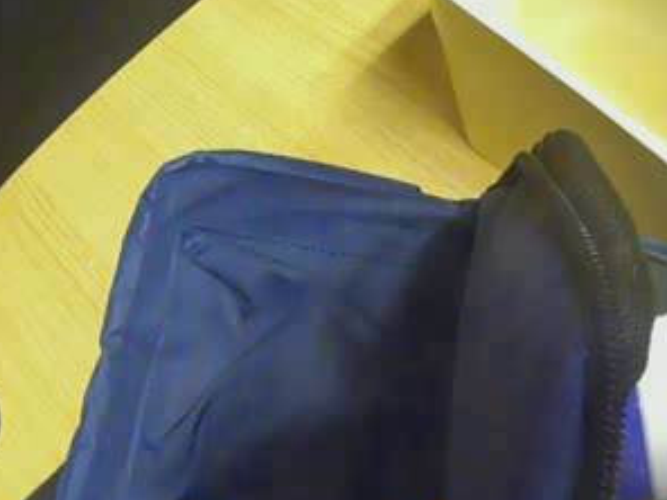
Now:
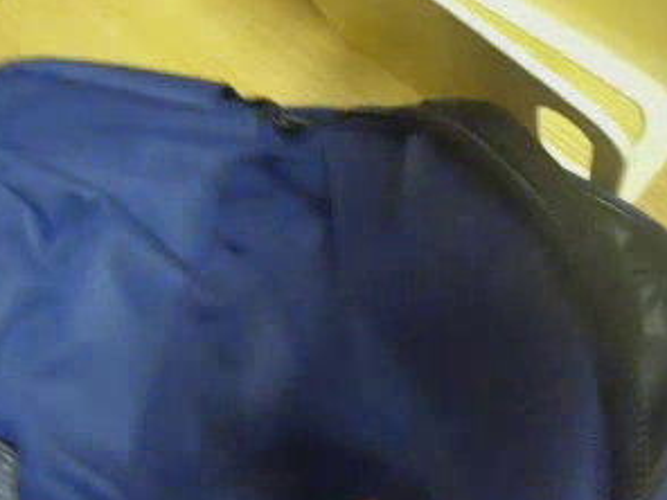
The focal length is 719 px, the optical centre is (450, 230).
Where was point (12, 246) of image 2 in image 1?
[210, 327]
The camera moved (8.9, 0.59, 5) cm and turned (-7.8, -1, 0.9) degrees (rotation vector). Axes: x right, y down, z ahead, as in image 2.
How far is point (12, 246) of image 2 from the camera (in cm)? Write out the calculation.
In image 1: (210, 327)
Lens distortion: too large to triangulate
Estimated depth ≈ 29.5 cm
